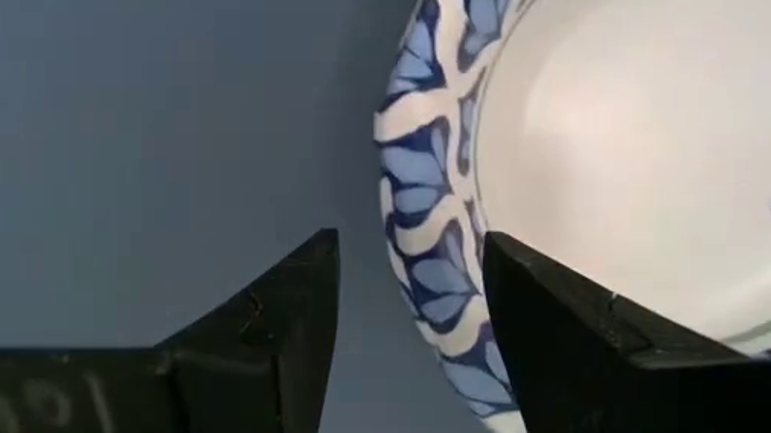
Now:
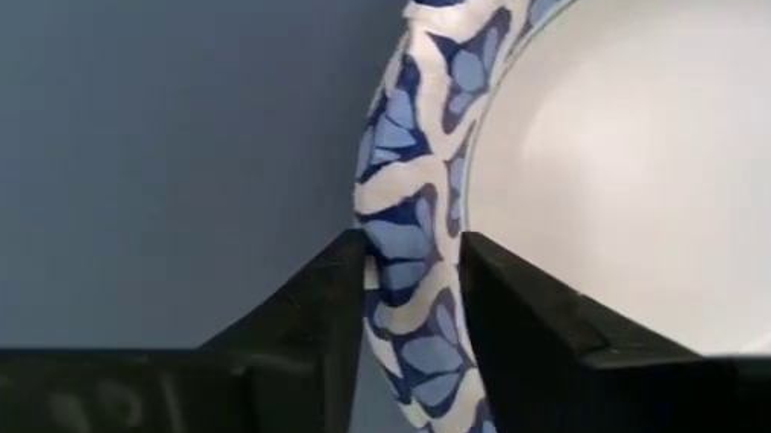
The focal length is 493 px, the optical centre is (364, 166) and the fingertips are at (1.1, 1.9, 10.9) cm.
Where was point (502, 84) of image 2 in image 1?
[512, 33]
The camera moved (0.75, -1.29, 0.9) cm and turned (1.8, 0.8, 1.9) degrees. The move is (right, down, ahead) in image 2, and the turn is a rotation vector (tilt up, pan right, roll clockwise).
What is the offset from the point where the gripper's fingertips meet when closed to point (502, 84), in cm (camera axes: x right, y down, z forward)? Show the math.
Match in image 1: (512, 33)
Lens distortion: small
With the camera's turn undone = (512, 33) rotated by (-1.8, -0.8, -1.9) degrees = (499, 45)
Shift in y = 45 − 84 = -39 px
Pixels from centre = 45 − 166 = -121 px
Depth = (focal length × move down − pixels from centre × move ahead) ÷ shift = (493 × (-1.29) − (-121) × 0.9) ÷ (-39) = (-635.97 − (-108.9)) ÷ (-39) = -527.07 ÷ (-39) = 13.5 cm
Right of the camera = (x − centre x) × depth ÷ focal length = (502 − 364) × 13.5 ÷ 493 = 3.8 cm
Down from the camera = (y − centre y) × depth ÷ focal length = (84 − 166) × 13.5 ÷ 493 = -2.2 cm
Offset = (right, down, depth) − fingertips = (3.8, -2.2, 13.5) − (1.1, 1.9, 10.9) = (2.7, -4.1, 2.6) cm
Would closing now pinch that exact spot? no
